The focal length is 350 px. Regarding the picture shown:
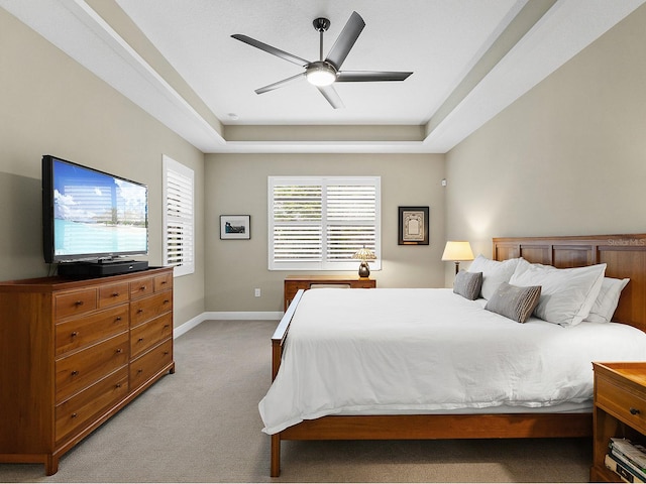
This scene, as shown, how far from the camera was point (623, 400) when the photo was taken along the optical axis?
166 centimetres

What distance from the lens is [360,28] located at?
227 cm

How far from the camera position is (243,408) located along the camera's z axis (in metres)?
2.71

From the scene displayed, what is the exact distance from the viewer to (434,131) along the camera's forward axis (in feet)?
15.3

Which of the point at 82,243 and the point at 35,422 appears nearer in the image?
the point at 35,422

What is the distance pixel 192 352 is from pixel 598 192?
13.6ft

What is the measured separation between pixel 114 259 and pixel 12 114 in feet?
3.82

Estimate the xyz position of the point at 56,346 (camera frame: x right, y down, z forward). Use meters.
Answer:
(-1.48, 0.58, 1.95)

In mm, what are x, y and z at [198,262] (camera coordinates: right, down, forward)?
(-1920, 319, 5418)

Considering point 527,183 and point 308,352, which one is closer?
point 308,352

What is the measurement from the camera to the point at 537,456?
2.08 metres

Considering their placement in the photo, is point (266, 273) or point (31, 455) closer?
point (31, 455)

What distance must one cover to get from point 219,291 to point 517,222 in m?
4.34

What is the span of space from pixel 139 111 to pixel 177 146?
941mm

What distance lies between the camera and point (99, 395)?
2.33 metres

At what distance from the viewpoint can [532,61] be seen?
277 cm

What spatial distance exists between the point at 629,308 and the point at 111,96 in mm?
4370

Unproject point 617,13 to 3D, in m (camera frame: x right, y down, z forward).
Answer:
(1.81, -1.41, 2.17)

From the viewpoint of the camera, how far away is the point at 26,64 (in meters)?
2.32

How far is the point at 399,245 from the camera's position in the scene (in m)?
5.70

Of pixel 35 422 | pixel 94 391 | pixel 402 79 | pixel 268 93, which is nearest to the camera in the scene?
pixel 35 422

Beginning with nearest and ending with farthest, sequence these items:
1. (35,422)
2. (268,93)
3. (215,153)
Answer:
(35,422), (268,93), (215,153)

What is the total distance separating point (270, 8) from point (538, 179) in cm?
269
